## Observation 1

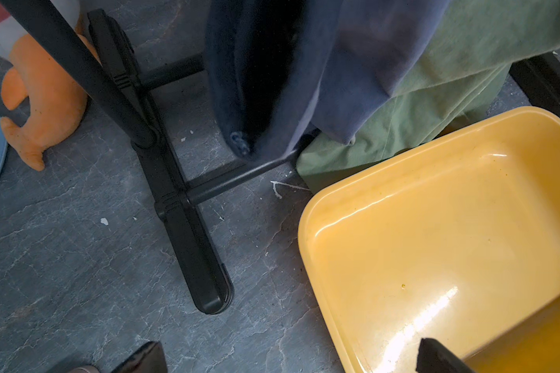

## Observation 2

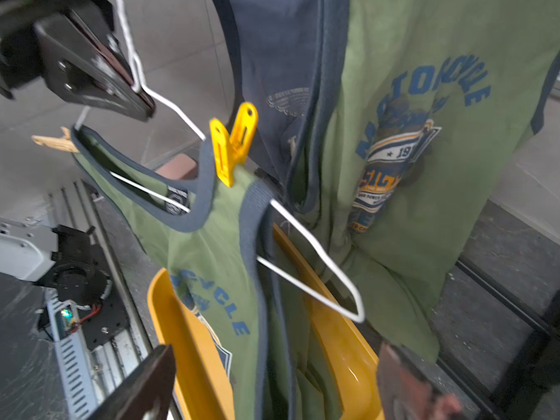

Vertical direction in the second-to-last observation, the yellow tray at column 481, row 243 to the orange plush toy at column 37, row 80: up.
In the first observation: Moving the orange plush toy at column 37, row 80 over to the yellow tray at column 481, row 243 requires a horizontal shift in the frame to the right.
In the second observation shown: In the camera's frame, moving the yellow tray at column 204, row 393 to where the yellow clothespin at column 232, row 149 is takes 85 millimetres right, 306 millimetres up and 252 millimetres back.
